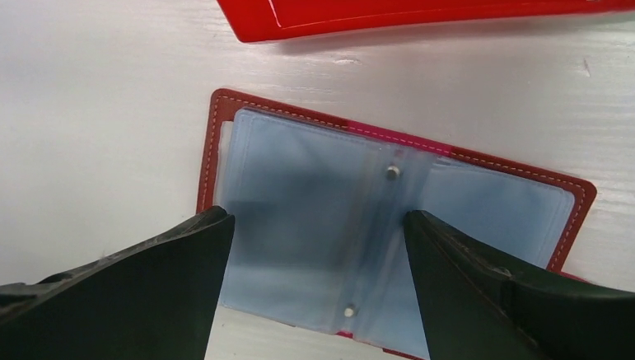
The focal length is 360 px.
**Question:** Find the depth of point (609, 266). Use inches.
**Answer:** 5.8 inches

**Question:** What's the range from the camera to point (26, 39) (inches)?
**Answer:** 6.1 inches

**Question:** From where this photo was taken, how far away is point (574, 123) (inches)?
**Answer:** 5.2 inches

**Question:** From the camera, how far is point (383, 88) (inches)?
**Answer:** 5.5 inches

